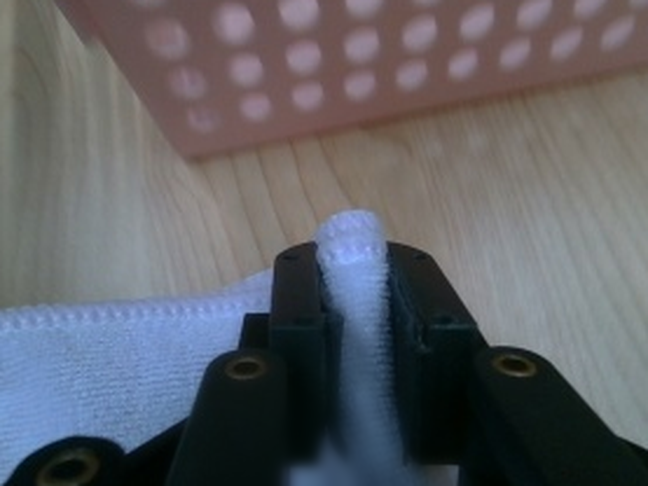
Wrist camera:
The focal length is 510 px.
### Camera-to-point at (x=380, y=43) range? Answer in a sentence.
The camera is separated from the point at (x=380, y=43) by 5.1 in.

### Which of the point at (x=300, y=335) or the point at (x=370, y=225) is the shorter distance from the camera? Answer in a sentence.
Of the point at (x=300, y=335) and the point at (x=370, y=225), the lower depth value goes to the point at (x=300, y=335).

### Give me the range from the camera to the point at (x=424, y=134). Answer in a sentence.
Along the camera's viewing axis, the point at (x=424, y=134) is 6.4 in out.

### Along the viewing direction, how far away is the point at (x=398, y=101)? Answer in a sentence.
Along the camera's viewing axis, the point at (x=398, y=101) is 6.1 in out.

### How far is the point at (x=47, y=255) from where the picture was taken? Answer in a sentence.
The estimated depth of the point at (x=47, y=255) from the camera is 6.0 in.

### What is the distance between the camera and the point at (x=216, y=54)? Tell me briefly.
The point at (x=216, y=54) is at a depth of 4.8 in.

